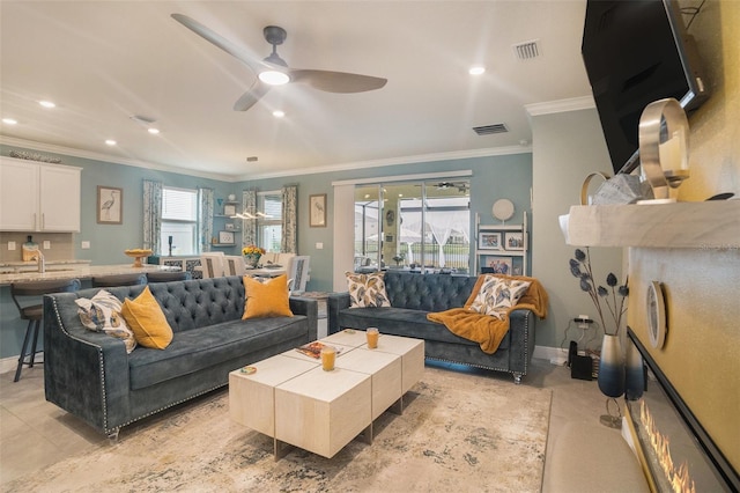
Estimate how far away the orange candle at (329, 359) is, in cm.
232.8
